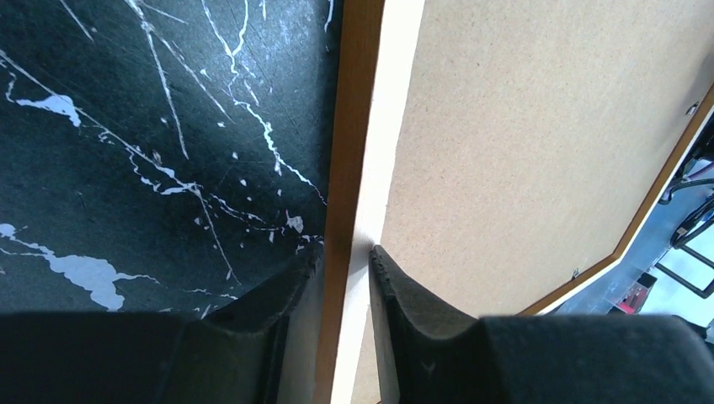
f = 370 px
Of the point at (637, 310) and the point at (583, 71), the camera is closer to the point at (583, 71).
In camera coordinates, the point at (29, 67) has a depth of 8 centimeters.
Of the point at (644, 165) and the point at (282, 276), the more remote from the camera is the point at (644, 165).
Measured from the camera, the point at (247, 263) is 14 centimeters away.
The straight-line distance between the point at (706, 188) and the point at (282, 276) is 91 centimeters.
